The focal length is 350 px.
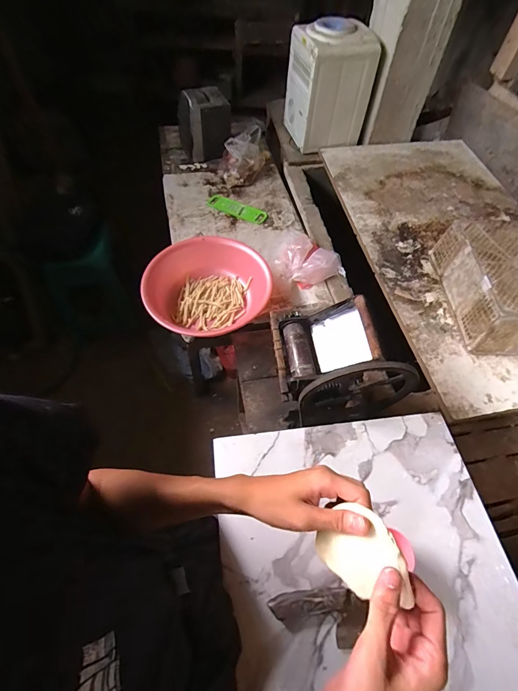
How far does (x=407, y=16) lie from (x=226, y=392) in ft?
5.66

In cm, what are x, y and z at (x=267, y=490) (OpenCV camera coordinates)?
(0.9, 15.2, 36.3)

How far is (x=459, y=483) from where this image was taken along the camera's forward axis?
0.68m

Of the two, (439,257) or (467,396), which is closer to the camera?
(467,396)

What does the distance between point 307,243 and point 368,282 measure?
272 millimetres

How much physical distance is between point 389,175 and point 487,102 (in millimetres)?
572

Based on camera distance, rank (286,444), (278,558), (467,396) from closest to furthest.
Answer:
1. (278,558)
2. (286,444)
3. (467,396)

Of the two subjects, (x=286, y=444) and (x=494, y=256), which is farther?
(x=494, y=256)

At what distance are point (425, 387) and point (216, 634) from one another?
89.7 cm

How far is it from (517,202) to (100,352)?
2056 mm

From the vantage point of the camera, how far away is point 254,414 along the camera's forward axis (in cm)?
99.2

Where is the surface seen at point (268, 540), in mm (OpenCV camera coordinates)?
(16, 343, 610)

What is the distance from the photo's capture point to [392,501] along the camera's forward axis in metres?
0.65

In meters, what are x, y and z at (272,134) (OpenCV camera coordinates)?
(0.086, -1.313, 2.153)

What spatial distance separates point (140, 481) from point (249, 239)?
1.18 m

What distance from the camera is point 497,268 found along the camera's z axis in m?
1.08

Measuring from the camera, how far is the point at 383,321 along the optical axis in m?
1.10

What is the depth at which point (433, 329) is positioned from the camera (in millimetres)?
1153

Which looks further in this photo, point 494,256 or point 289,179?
point 289,179

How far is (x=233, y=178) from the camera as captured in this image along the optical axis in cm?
159.9

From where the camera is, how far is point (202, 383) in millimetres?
1687

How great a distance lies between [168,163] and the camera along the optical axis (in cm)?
168.0

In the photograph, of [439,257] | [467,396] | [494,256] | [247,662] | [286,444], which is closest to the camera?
[247,662]
